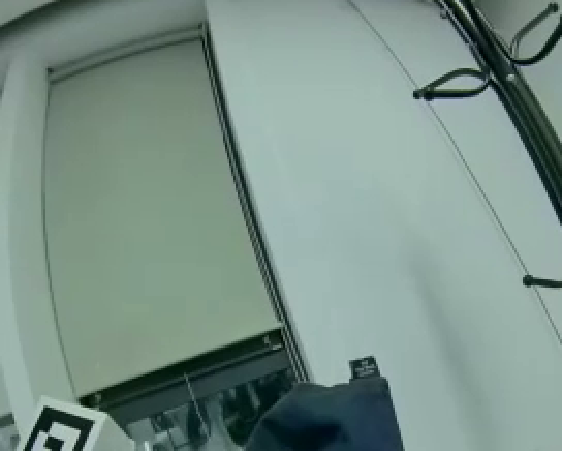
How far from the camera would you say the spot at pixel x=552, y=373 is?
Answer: 761 millimetres
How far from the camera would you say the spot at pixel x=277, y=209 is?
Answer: 963 millimetres
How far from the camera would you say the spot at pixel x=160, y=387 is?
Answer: 982 millimetres
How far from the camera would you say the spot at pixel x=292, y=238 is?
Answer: 927 millimetres
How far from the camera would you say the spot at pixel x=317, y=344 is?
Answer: 805 millimetres
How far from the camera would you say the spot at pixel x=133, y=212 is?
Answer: 1171 millimetres
